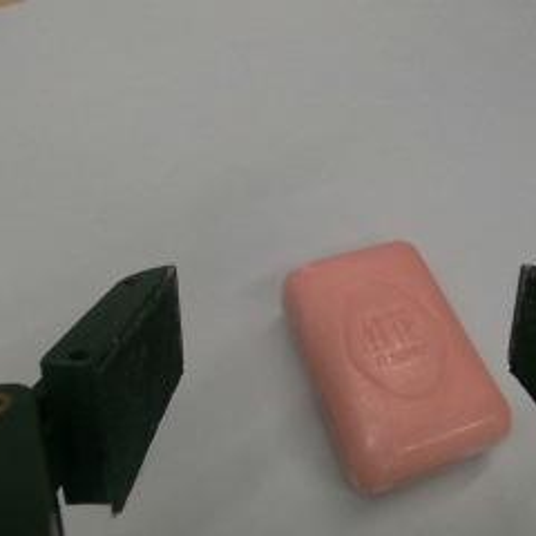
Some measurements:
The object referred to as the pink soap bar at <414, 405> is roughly 7.4 cm long.
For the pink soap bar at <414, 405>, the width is 5.2 cm.
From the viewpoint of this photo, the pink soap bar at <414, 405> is 14.7 cm away.
